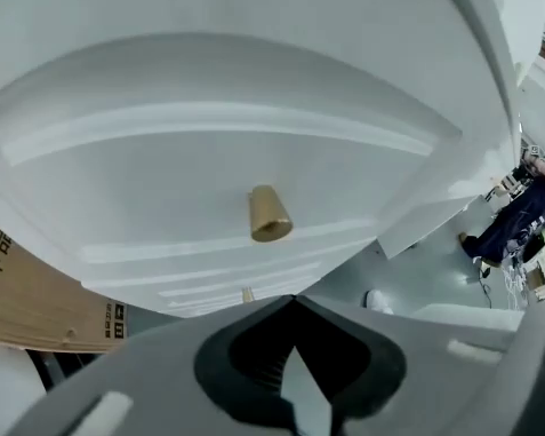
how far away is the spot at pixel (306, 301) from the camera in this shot 9.8 cm from the camera.
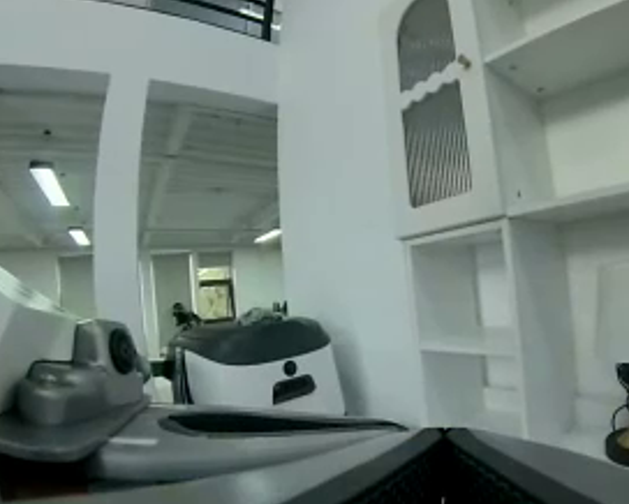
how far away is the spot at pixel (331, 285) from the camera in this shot 160.6 cm from the camera.
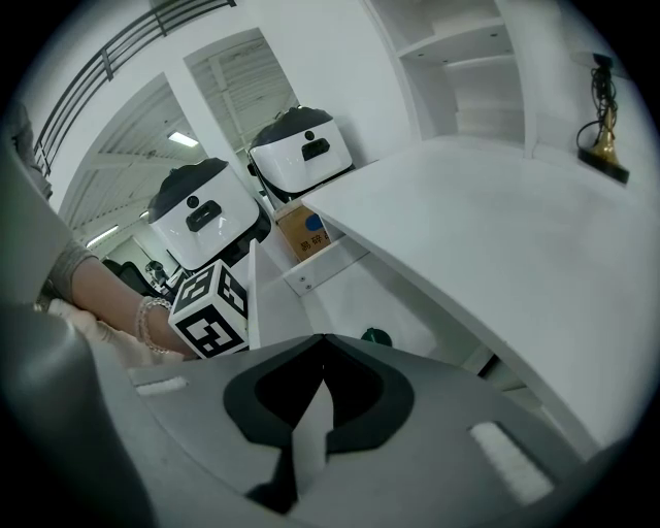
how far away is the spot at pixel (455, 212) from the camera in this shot 11.4 cm from the camera.
